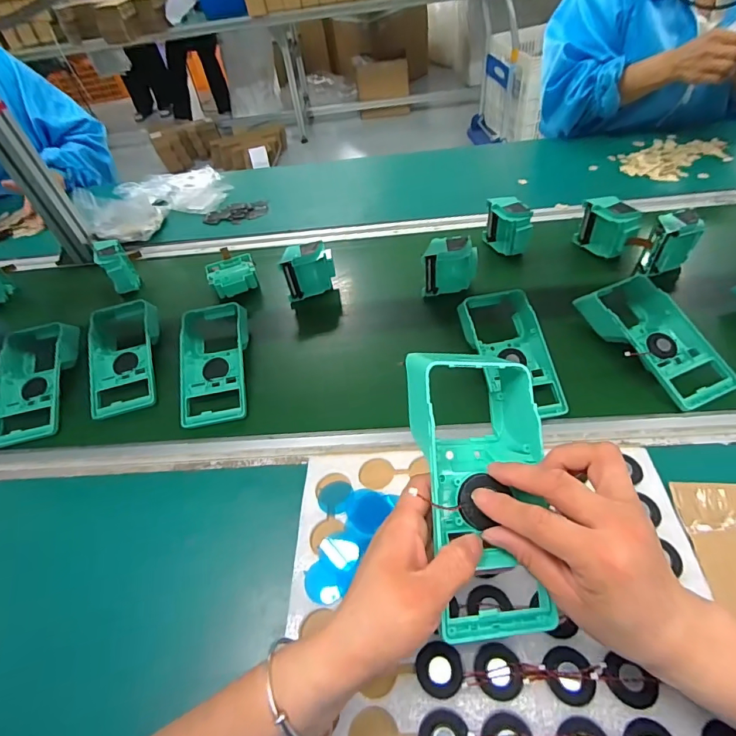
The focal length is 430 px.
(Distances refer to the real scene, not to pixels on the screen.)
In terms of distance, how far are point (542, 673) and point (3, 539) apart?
0.63m

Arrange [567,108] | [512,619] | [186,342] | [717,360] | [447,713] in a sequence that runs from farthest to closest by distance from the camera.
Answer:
[567,108], [186,342], [717,360], [447,713], [512,619]

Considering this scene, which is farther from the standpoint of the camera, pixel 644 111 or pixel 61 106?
pixel 61 106

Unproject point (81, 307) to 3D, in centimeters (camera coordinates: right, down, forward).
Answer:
(-68.4, -14.4, 103.4)

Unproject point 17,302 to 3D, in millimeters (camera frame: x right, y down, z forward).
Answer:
(-693, -131, 857)

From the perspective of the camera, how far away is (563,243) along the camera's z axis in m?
0.73

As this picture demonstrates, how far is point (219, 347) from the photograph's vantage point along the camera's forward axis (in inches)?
26.24

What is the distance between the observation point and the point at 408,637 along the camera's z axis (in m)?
0.23

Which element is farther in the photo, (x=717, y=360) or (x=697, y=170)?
(x=697, y=170)

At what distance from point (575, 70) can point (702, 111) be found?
0.29m

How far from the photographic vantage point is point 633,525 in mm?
237

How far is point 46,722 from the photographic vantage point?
57.1cm

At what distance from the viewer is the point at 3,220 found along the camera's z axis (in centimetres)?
103.5

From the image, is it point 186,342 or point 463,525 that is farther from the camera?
point 186,342

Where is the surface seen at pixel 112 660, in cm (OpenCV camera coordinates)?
(-35.5, 40.6, 60.0)

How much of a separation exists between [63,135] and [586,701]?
1503 mm

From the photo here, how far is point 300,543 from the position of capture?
0.39 meters

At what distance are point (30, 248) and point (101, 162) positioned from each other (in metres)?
0.33

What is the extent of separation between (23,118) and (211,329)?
3.058 feet

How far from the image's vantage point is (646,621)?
0.733ft

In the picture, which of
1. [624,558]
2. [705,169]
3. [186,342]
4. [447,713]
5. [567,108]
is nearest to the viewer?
[624,558]

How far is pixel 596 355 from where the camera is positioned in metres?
0.57

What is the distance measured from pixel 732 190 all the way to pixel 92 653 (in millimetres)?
1240
